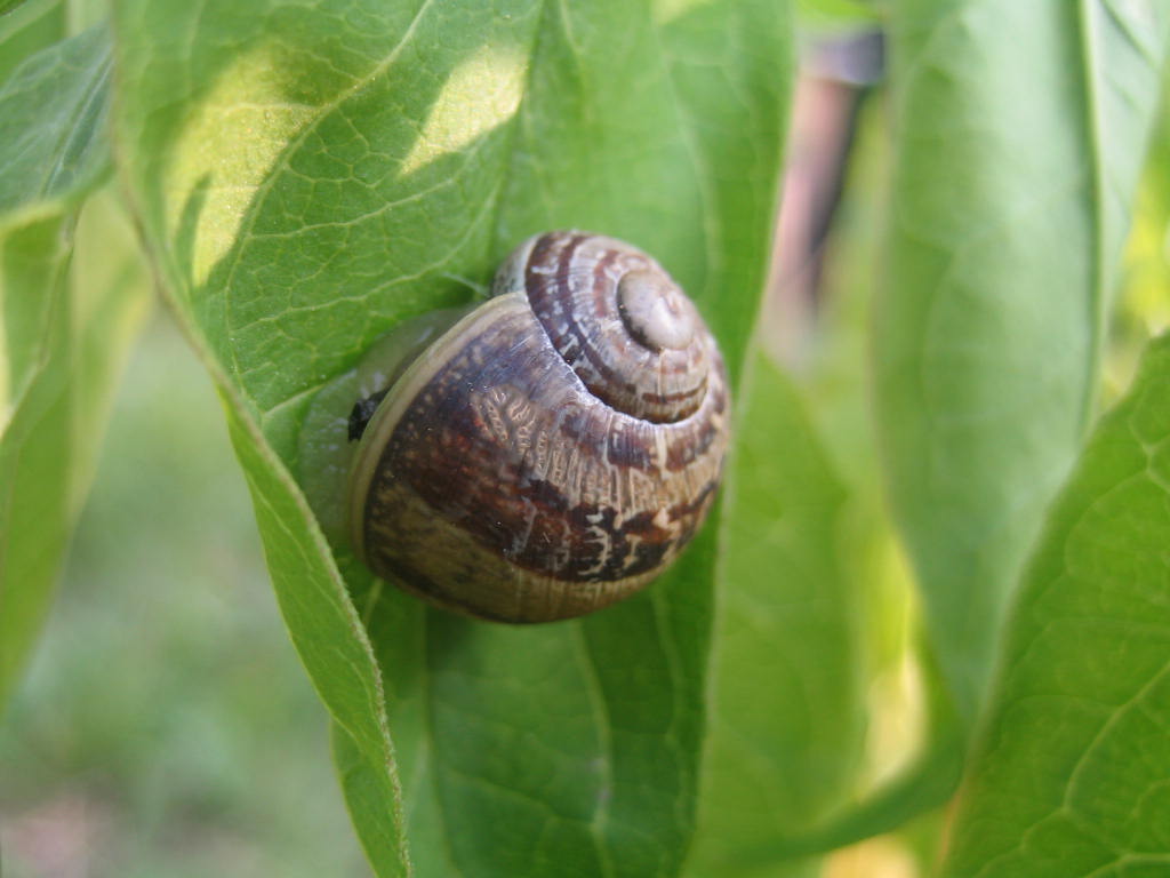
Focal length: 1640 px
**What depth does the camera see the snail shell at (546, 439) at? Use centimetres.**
The camera is 9.7 centimetres from the snail shell at (546, 439).

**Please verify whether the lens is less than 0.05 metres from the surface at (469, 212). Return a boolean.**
false

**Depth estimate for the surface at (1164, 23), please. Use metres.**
I'd estimate 0.110 metres.

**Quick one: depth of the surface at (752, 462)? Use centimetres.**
Close to 12.3 centimetres.

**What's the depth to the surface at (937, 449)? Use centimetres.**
Close to 10.7 centimetres.

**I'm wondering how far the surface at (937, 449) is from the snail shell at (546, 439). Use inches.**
Approximately 1.1 inches.

